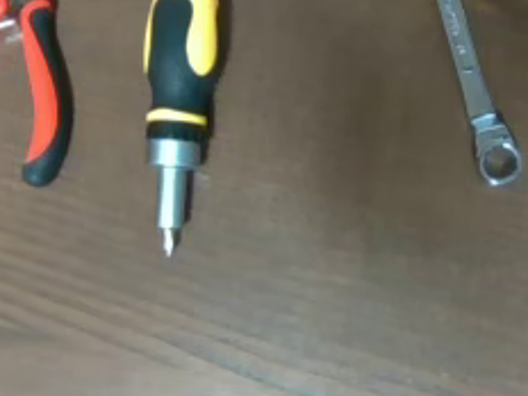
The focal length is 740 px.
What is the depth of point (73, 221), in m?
0.317
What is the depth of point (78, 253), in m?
0.315
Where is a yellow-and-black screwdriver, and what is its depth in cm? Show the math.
Position in the image: (180, 60)
Endpoints: (151, 110), (210, 110)
Size in the image = 210 - 151 = 59 px
Actual size ~ 2.4 cm
Distance from the camera = focal length * actual size / size in the image = 740 * 2.4 / 59 = 30.1 cm
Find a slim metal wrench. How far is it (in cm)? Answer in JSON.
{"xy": [499, 155], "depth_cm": 31.6}
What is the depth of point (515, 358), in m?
0.305
